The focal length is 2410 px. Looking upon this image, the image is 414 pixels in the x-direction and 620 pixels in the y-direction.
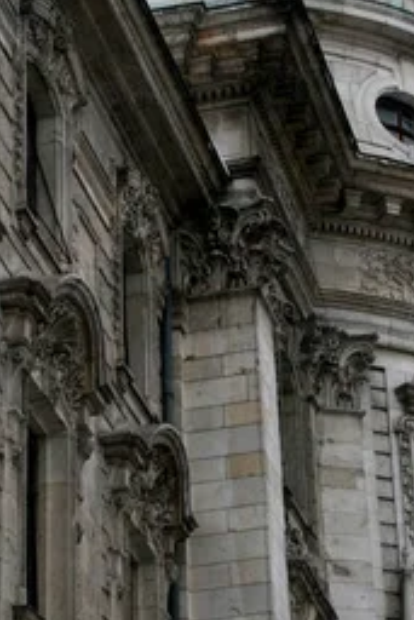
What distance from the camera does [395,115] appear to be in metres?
39.1

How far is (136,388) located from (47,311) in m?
4.25

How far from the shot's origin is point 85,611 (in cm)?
2289

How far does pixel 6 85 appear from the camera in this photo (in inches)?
929

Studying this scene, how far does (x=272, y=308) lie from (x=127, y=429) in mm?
6217

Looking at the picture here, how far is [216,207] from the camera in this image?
30.2m

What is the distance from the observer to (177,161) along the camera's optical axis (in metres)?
29.2

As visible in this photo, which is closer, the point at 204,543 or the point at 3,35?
the point at 3,35

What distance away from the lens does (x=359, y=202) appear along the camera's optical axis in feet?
117

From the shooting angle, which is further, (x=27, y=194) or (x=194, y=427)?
(x=194, y=427)

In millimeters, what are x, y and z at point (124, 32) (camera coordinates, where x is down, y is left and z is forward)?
(-3070, 911, 26767)

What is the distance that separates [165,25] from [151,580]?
27.7 feet

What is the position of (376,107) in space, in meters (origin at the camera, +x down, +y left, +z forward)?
(-3.24, -2.71, 38.65)

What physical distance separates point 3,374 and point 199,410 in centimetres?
754

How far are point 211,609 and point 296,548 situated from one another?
3.38 meters

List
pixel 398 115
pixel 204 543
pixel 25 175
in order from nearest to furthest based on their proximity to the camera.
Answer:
1. pixel 25 175
2. pixel 204 543
3. pixel 398 115

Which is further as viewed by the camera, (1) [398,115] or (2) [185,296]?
(1) [398,115]

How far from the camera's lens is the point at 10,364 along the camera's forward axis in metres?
22.0

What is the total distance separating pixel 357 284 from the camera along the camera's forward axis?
1403 inches

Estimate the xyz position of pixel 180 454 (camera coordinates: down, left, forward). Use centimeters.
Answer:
(158, 29, 2645)

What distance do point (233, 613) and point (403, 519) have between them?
7136 mm

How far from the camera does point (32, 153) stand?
24847 millimetres

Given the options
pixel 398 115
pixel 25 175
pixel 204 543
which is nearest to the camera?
pixel 25 175
